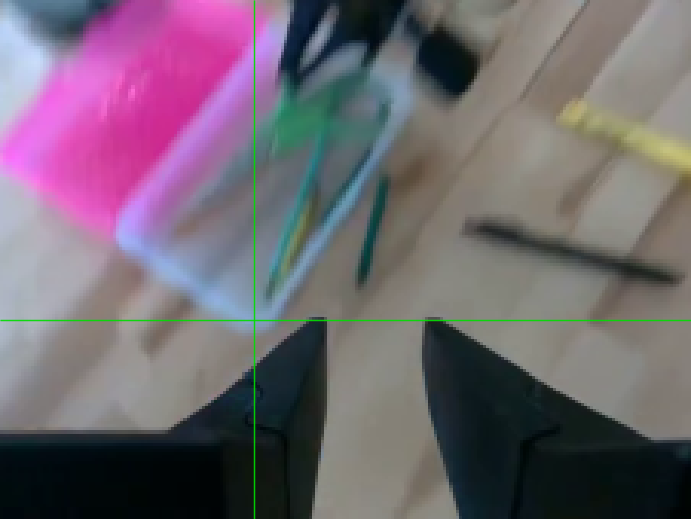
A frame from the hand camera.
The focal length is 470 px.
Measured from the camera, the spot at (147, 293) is 34.2 centimetres away.
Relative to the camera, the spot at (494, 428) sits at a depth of 6.7 centimetres.
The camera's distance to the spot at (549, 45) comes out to 37.7 centimetres.
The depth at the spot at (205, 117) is 35.4 centimetres.
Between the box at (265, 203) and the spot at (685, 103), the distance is 32.5 centimetres.
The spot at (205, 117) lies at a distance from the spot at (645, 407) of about 36.1 centimetres.
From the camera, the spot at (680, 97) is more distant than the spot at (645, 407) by 6.4 centimetres.
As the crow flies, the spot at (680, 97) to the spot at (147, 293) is 42.6 centimetres.
